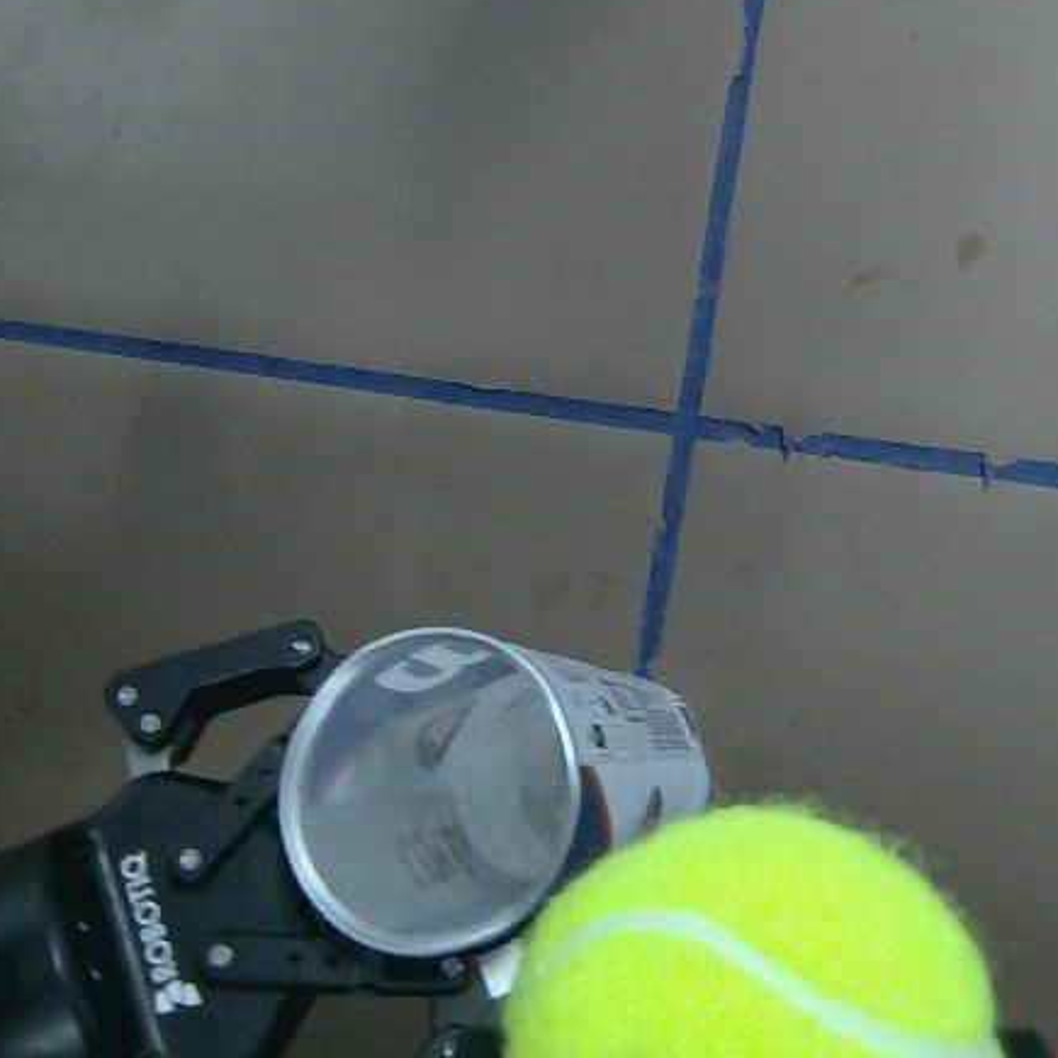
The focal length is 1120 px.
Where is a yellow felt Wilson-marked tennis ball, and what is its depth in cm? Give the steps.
Pixel: (752, 930)
Opposite edges: (531, 931), (966, 931)
Span in pixels = 966 - 531 = 435 px
Real span ≈ 6.5 cm
Distance from the camera = focal length * real span / span in pixels = 1120 * 6.5 / 435 = 16.7 cm
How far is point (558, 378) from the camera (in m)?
0.504
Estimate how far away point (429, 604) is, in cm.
50.0
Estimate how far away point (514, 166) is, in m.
0.525
